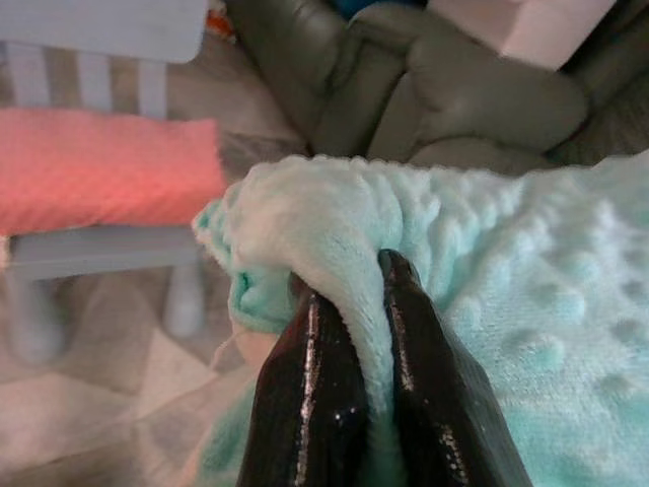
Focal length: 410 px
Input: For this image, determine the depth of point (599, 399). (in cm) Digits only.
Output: 9
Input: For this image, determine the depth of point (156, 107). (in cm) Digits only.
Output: 79
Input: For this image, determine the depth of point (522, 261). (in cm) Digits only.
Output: 12
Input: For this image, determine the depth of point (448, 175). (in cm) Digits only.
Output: 14
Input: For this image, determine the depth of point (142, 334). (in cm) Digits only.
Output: 91
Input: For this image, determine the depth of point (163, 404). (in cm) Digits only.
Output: 84
